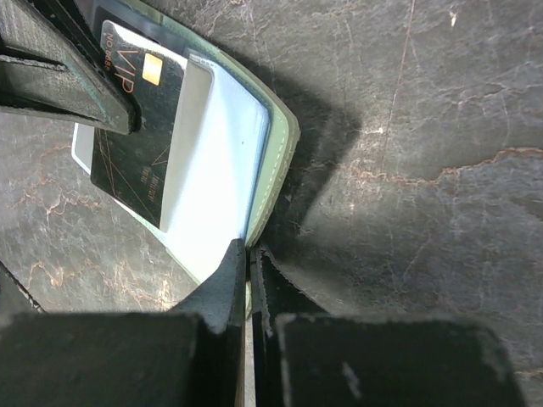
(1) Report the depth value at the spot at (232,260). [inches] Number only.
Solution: 4.5
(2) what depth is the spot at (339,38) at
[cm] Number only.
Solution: 11.8
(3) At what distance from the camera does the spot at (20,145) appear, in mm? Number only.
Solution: 297
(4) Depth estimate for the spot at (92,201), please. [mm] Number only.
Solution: 237
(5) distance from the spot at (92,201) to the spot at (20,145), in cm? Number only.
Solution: 12.1
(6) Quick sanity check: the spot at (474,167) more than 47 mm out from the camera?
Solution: yes
